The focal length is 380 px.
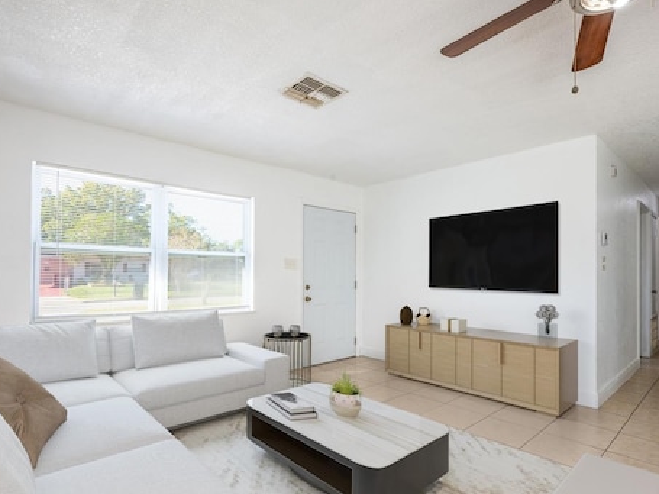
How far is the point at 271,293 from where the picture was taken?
4.71 m

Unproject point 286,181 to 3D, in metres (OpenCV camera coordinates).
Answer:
(-0.53, -0.81, 4.97)

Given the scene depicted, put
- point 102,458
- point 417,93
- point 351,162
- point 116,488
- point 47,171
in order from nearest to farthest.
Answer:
point 116,488 < point 102,458 < point 417,93 < point 47,171 < point 351,162

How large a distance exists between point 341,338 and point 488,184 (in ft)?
9.29

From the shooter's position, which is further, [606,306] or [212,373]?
[606,306]

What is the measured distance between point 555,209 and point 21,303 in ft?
15.9

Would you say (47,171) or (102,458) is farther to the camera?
(47,171)

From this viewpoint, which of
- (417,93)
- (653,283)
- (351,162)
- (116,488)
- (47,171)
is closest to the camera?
(116,488)

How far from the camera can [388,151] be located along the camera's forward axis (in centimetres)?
416

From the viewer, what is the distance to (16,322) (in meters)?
3.18

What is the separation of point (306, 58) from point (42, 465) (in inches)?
98.0

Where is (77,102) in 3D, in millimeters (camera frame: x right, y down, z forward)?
(-1950, -1116, 3183)

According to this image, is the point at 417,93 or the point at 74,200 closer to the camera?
the point at 417,93

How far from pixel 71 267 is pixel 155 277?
2.30 feet

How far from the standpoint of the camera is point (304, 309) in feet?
16.5

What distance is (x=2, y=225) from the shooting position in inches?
125

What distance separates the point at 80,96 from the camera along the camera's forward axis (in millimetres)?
3077

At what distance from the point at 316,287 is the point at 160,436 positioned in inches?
130

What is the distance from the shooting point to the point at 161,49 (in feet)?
7.88

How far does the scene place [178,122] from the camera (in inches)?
139

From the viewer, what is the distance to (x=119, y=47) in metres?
2.39

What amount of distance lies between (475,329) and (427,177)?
2.03 meters

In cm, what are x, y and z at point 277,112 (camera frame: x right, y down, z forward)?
(-41, -109, 323)
